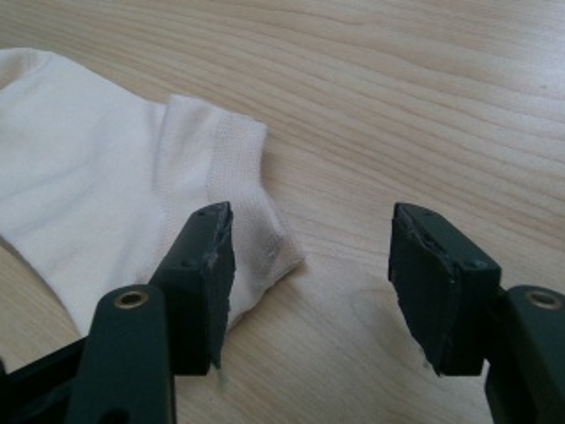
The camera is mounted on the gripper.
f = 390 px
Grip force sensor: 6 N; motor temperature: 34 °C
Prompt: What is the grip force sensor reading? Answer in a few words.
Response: 6 N

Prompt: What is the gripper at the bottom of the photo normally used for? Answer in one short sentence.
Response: It is used for grasping and holding objects.

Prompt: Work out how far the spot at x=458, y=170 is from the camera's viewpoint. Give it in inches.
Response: 5.6

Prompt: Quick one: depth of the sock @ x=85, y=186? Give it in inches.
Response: 5.9

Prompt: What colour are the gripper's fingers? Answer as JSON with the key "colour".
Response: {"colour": "black"}

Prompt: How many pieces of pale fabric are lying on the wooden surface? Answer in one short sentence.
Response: There is one piece of pale fabric on the surface.

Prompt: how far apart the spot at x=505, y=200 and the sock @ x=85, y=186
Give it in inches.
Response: 6.1

